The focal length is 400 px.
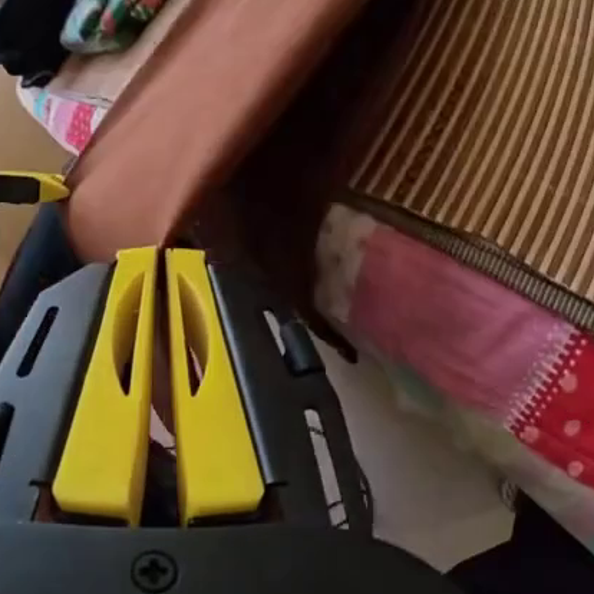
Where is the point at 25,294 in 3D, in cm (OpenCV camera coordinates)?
(-28.3, 0.1, 36.0)

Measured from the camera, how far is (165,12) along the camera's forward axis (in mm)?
410

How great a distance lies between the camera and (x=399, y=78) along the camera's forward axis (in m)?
0.216

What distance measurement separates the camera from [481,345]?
17.1 cm

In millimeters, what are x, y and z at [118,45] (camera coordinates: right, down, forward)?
(-212, -331, 427)

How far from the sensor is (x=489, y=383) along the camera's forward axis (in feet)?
0.563

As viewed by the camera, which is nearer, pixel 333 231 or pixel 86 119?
pixel 333 231

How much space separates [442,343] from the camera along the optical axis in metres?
0.184

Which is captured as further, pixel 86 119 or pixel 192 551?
pixel 86 119

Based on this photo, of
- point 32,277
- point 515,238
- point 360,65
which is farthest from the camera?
point 32,277

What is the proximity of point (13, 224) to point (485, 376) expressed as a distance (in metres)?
1.665

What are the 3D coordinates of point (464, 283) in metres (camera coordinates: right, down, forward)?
(0.073, -0.005, 0.174)

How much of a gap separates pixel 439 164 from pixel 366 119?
0.185ft

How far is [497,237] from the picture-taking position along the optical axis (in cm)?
16.7

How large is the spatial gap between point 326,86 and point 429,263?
0.458 ft

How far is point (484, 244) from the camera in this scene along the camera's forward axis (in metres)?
0.168

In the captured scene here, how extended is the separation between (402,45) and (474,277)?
0.489ft

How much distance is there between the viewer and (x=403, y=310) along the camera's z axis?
19.5cm

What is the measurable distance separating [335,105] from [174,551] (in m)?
0.245

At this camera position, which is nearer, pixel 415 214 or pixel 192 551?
pixel 192 551

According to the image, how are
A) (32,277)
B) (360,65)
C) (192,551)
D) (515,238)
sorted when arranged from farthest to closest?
(32,277)
(360,65)
(515,238)
(192,551)

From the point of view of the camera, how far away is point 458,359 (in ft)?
0.592

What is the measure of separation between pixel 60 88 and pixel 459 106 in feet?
2.161
